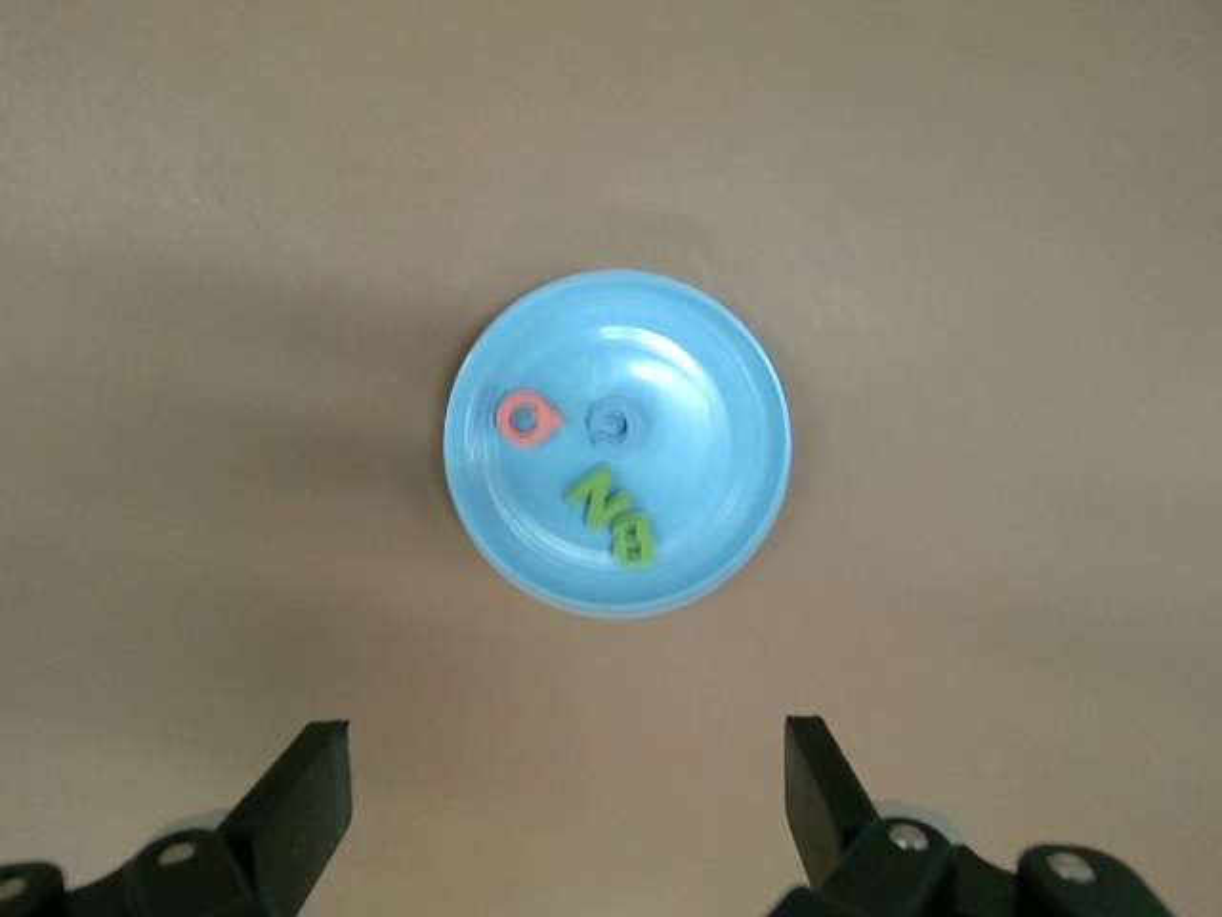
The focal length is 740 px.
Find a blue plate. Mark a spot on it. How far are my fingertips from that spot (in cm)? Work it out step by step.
Where the fingertips would meet: at (566, 730), depth ≈ 16.4 cm
Blue plate: at (621, 444), depth ≈ 43.8 cm
Ahead = object depth - fingertip depth = 43.8 - 16.4 = 27.4 cm
Right of the fingertips ≈ 1.4 cm
Down from the fingertips ≈ -7.0 cm
Distance = √(ahead² + right² + down²) = √(27.4² + 1.4² + (-7.0)²) = 28.3 cm
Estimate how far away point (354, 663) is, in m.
0.47
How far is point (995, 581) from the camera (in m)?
0.47
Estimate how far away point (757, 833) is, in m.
0.50
